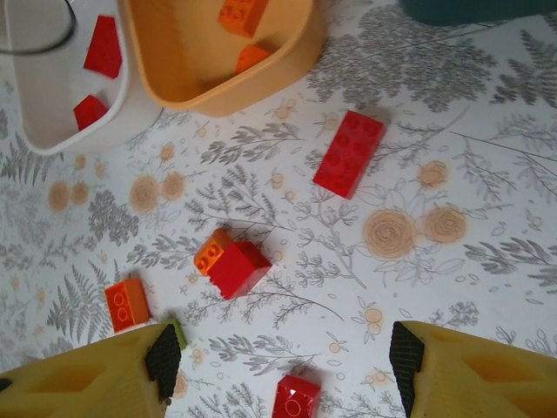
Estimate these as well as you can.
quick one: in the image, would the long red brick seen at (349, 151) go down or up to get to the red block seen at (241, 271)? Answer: Down.
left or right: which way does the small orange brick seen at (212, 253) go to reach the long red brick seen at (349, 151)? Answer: Right.
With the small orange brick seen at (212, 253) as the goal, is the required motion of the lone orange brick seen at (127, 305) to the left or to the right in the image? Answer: Right.
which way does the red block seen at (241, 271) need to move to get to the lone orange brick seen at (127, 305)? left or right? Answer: Left.
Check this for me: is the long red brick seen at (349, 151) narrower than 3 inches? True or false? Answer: True.
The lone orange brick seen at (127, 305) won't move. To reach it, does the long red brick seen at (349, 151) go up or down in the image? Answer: Down.
